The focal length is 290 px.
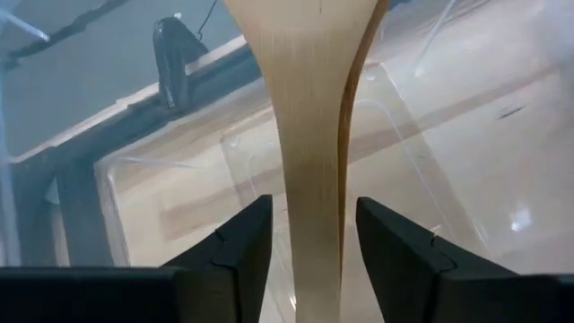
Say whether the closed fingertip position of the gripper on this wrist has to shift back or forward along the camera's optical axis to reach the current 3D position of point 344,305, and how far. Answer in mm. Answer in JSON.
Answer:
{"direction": "forward", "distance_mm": 81}

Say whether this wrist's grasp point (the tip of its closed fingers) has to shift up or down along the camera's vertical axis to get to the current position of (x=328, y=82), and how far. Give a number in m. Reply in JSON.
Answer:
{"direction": "up", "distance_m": 0.042}

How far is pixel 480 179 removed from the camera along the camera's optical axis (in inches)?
7.23

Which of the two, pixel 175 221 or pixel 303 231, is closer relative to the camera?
pixel 303 231

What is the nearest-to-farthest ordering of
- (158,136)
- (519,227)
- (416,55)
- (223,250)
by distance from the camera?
(223,250), (519,227), (416,55), (158,136)

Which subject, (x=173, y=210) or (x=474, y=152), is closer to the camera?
(x=474, y=152)

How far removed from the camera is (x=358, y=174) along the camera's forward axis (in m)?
0.20

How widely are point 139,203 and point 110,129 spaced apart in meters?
0.08

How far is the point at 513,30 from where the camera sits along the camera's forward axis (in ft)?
0.64

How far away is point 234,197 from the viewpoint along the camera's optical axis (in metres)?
0.22

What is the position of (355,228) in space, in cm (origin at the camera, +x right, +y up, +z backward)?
(4.5, -4.3, -19.8)

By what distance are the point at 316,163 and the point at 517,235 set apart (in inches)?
6.22

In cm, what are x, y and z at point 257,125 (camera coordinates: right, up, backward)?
(-2.5, 3.1, -23.0)

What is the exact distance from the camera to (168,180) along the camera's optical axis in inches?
9.48

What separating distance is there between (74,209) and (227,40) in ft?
0.63

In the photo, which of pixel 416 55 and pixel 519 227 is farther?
pixel 416 55

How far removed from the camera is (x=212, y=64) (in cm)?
23.6

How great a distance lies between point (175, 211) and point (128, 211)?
0.04 metres

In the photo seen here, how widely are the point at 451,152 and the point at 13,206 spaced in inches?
13.59

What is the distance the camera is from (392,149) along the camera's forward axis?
0.659ft

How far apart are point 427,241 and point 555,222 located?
15.9 centimetres

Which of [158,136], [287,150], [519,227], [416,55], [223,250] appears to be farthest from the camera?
[158,136]

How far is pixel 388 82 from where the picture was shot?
0.21 metres

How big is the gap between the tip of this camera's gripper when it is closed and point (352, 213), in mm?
98

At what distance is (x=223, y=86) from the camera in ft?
0.79

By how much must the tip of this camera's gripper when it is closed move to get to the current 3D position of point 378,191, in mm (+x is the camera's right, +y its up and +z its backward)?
(51, 1, -89)

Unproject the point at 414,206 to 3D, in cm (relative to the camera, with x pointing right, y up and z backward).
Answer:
(8.3, -2.8, -19.1)
